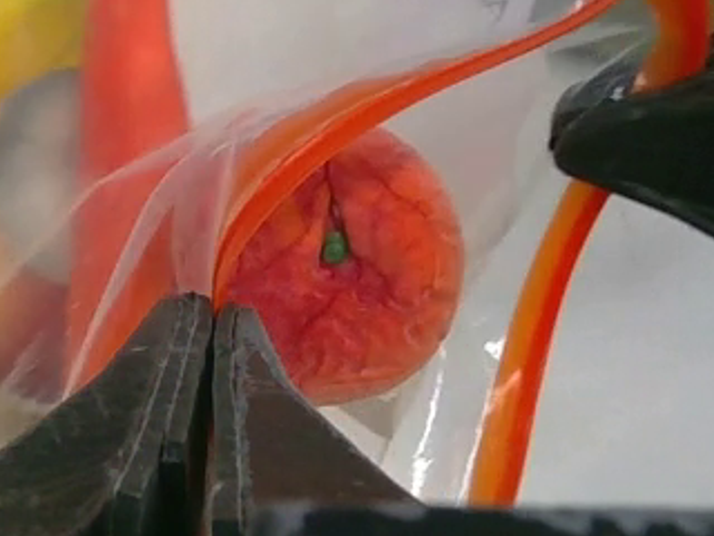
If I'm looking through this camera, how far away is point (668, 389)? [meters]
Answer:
0.576
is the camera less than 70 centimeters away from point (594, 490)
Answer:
Yes
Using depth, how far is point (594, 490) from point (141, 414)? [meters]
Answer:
0.459
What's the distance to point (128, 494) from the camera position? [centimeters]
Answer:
7.7
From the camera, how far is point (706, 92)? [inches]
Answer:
7.9
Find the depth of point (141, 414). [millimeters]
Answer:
97
